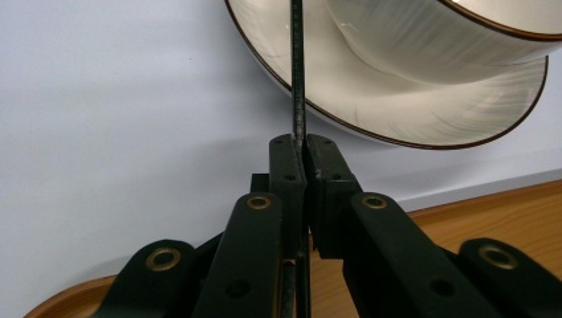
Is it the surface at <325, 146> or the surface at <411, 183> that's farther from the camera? The surface at <411, 183>.
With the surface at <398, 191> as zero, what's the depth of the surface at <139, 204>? -2.8 centimeters.
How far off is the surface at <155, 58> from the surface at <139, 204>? 7.0 centimeters.
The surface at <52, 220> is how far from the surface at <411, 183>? 15.9 centimeters.
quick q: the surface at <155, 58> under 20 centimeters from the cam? Yes.
